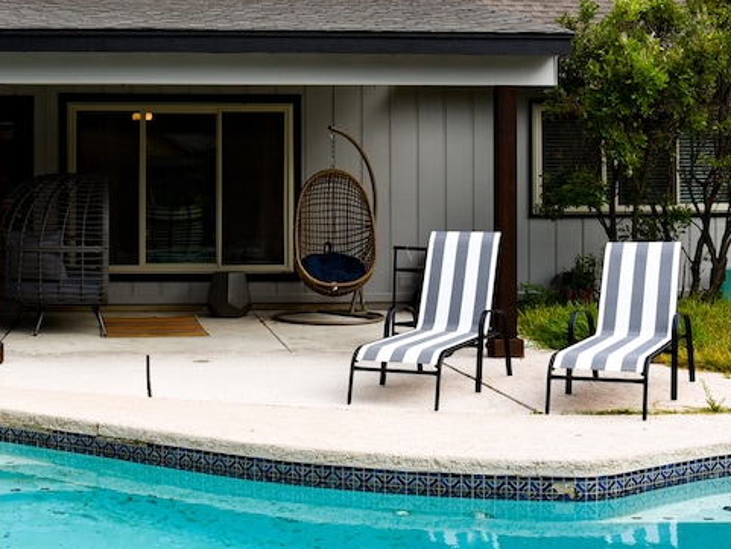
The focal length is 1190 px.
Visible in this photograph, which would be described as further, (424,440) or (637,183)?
(637,183)

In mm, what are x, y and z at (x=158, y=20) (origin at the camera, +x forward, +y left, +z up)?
(8238, 1470, 1807)

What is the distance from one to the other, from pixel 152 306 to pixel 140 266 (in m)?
0.39

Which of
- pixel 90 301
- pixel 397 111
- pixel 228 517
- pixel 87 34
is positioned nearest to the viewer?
pixel 228 517

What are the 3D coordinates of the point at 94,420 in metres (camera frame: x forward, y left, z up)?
(6.09, 1.40, -0.75)

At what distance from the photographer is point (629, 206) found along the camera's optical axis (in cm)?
1162

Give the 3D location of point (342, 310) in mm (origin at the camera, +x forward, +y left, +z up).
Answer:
(10957, 225, -324)

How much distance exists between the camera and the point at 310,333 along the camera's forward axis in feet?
32.0

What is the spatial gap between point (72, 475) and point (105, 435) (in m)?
0.26

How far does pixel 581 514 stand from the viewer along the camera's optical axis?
220 inches

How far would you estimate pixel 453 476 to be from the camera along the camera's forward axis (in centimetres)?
565

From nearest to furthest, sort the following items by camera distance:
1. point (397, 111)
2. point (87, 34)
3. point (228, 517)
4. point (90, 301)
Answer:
1. point (228, 517)
2. point (87, 34)
3. point (90, 301)
4. point (397, 111)

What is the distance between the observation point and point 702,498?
5859mm

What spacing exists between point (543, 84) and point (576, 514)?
3.78 metres

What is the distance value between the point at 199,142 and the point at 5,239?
2.33m

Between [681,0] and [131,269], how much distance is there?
5.99 metres

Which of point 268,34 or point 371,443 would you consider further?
point 268,34

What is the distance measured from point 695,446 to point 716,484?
20 centimetres

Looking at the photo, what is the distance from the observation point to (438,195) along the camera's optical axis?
11.3 metres

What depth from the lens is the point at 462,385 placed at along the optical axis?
7.72 metres

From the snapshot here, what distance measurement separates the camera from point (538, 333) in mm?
9551

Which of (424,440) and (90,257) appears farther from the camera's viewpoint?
(90,257)

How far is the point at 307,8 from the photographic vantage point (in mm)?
9242
